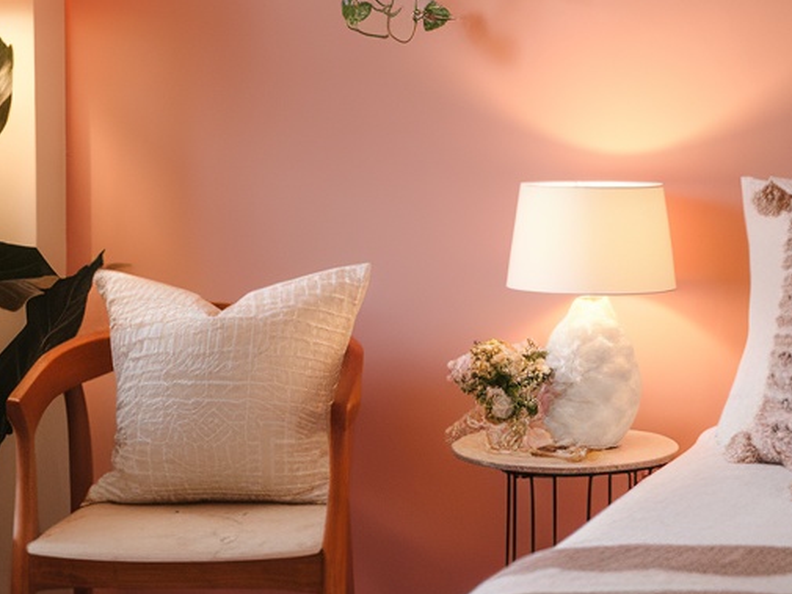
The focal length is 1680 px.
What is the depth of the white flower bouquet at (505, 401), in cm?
320.5
